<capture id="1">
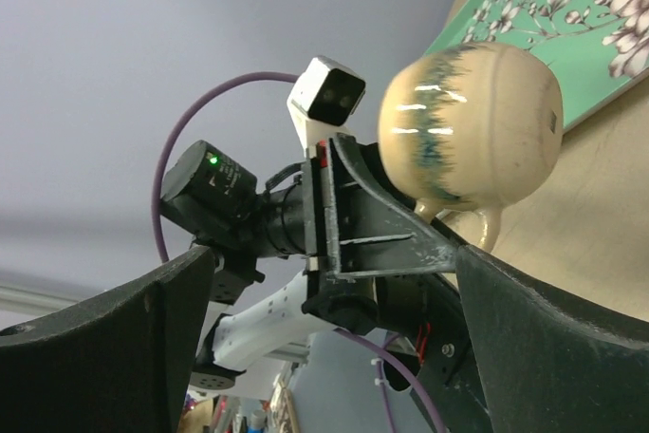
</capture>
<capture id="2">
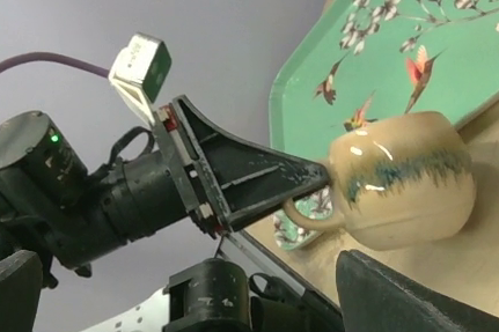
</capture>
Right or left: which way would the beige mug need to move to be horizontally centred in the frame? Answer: Left
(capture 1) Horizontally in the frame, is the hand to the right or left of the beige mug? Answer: Left
